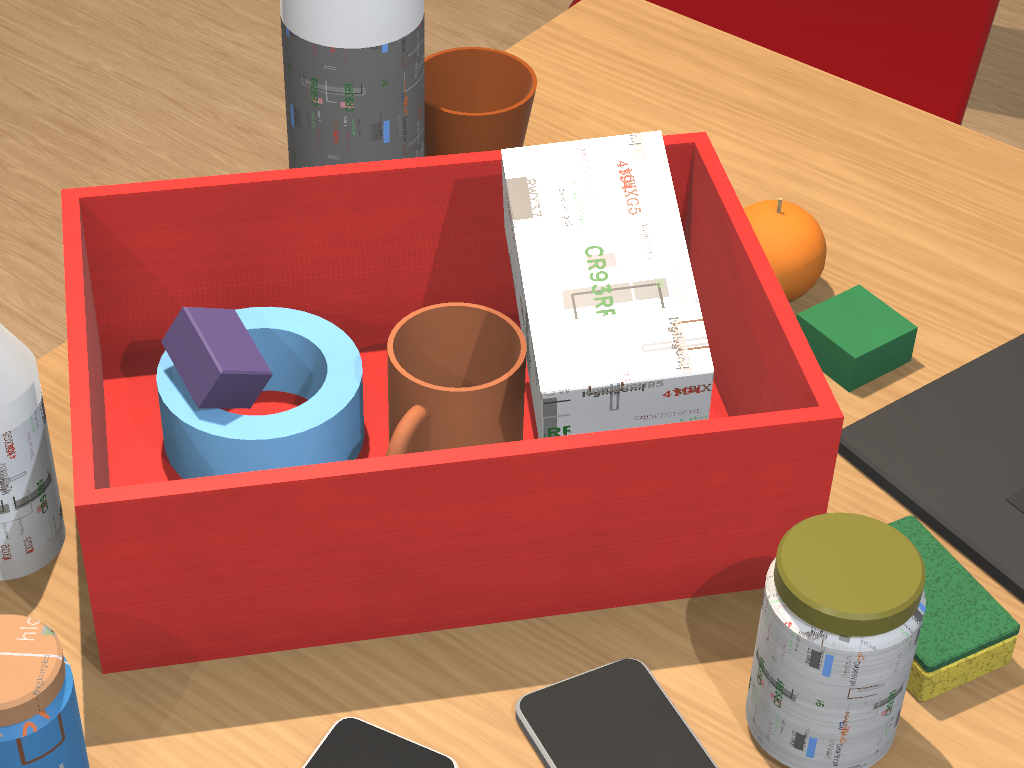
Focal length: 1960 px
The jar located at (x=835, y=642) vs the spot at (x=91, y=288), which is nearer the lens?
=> The jar located at (x=835, y=642).
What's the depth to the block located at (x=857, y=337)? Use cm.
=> Around 118.0 centimetres.
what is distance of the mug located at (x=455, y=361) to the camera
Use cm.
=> Around 110.5 centimetres.
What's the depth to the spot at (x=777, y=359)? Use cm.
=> Around 105.2 centimetres.
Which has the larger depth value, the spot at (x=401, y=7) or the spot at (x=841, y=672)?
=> The spot at (x=401, y=7).
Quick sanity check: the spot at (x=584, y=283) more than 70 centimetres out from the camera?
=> Yes.
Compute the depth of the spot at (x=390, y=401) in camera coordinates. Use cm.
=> Around 106.4 centimetres.
